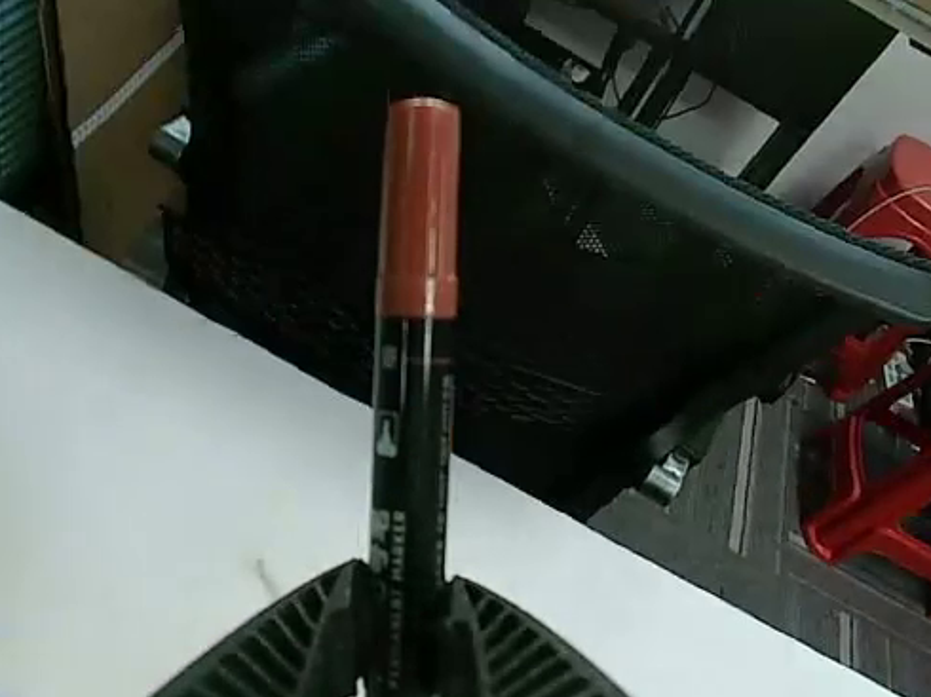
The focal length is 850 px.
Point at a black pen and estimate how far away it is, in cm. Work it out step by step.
Location: (403, 437)
Endpoints: (371, 503), (446, 506)
Apparent size = sqrt((446 - 371)**2 + (506 - 503)**2) = 75 px
Real size ~ 1.2 cm
Distance from the camera = focal length * real size / apparent size = 850 * 1.2 / 75 = 13.6 cm
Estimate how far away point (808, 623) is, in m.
1.610
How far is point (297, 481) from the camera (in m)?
0.457
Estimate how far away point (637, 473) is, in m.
0.690
